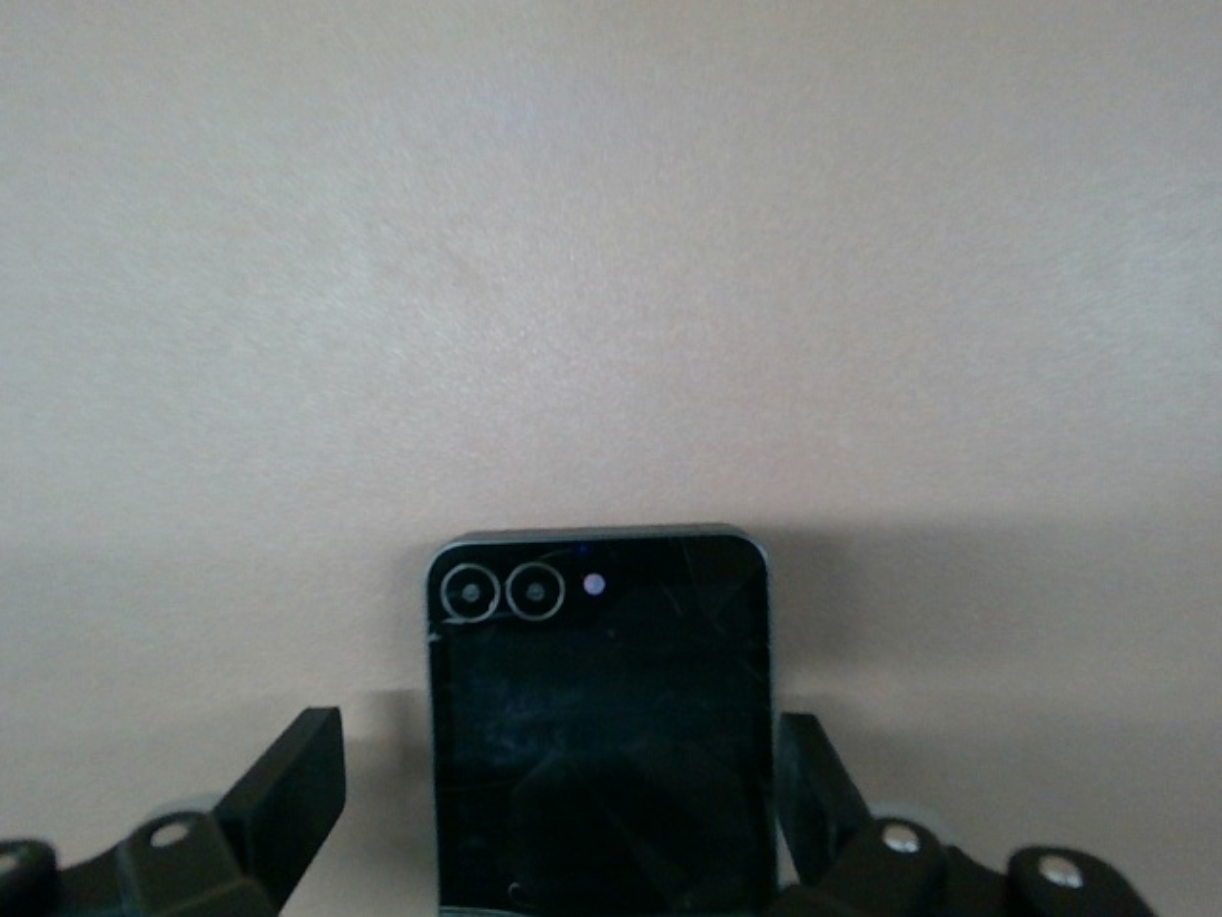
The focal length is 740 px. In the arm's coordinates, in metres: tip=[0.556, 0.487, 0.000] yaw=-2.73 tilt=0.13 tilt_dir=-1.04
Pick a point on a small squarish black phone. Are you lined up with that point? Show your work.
Small squarish black phone: pixel (600, 660)
Spot straight below the gripper: (567, 730)
Offset right in the picture ≈ 0.008 m
Offset up in the picture ≈ 0.018 m
Picture right, in the arm's axes = (cos(yaw), sin(yaw)) = (cos(-2.73), sin(-2.73)) = (-0.916, -0.400)
Picture up, in the arm's axes = (-sin(yaw), cos(yaw)) = (0.400, -0.916)
Move = offset right × picture right + offset up × picture up = 0.008 × (-0.916, -0.400) + 0.018 × (0.400, -0.916) = (0.000, -0.020) m
New position = tip + move = (0.556, 0.487) + (0.000, -0.020) = (0.556, 0.467) m
Length of the move = √(0.000² + (-0.020)²) = 0.02000 m
Lined up (within 0.02 m)? 0.02000 ≥ 0.02, so no
